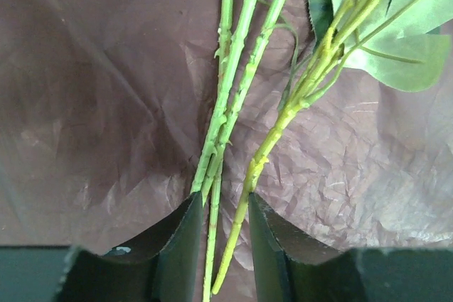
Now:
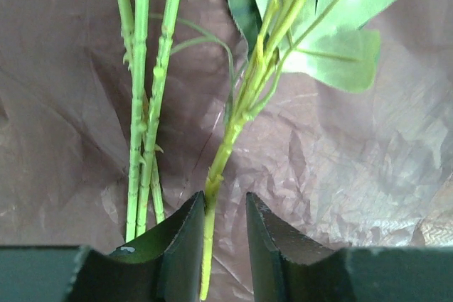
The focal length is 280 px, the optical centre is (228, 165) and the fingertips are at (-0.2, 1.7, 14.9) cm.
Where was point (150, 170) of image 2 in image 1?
[218, 161]
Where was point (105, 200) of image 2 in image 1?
[168, 187]
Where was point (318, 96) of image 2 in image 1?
[380, 104]
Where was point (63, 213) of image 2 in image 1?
[128, 197]
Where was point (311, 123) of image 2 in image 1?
[369, 130]
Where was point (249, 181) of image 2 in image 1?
[302, 181]
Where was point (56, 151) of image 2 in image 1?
[132, 135]
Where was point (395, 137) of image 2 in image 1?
[444, 150]
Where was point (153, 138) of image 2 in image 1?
[229, 131]
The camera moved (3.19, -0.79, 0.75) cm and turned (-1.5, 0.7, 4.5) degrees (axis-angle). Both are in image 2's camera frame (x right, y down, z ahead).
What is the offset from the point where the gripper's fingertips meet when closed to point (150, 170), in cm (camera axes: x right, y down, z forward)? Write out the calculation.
Same point in image 1: (218, 161)
Lens distortion: small
With the camera's turn undone = (218, 161) rotated by (1.5, -0.7, -4.5) degrees = (214, 155)
Disparity in x = 214 - 150 = 64 px
Pixels from centre = 214 - 228 = -14 px
Depth = (focal length × move right - pixels from centre × move ahead) / disparity = (280 × 3.19 - (-14) × 0.75) / 64 = (893.2 - (-10.5)) / 64 = 903.7 / 64 = 14.1 cm
Right of the camera = (x - centre x) × depth / focal length = (150 - 228) × 14.1 / 280 = -3.9 cm
Down from the camera = (y - centre y) × depth / focal length = (170 - 165) × 14.1 / 280 = 0.3 cm
Offset = (right, down, depth) - fingertips = (-3.9, 0.3, 14.1) - (-0.2, 1.7, 14.9) = (-3.7, -1.4, -0.8) cm
Is that point where the fingertips would close? maybe
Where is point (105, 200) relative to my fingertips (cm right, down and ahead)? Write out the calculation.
Same point in image 1: (168, 187)
Lens distortion: small
With the camera's turn undone = (168, 187) rotated by (1.5, -0.7, -4.5) degrees = (166, 184)
Disparity in x = 166 - 105 = 61 px
Pixels from centre = 166 - 228 = -62 px
Depth = (focal length × move right - pixels from centre × move ahead) / disparity = (280 × 3.19 - (-62) × 0.75) / 61 = (893.2 - (-46.5)) / 61 = 939.7 / 61 = 15.4 cm
Right of the camera = (x - centre x) × depth / focal length = (105 - 228) × 15.4 / 280 = -6.8 cm
Down from the camera = (y - centre y) × depth / focal length = (200 - 165) × 15.4 / 280 = 1.9 cm
Offset = (right, down, depth) - fingertips = (-6.8, 1.9, 15.4) - (-0.2, 1.7, 14.9) = (-6.6, 0.2, 0.5) cm
Is that point where the fingertips would close? no
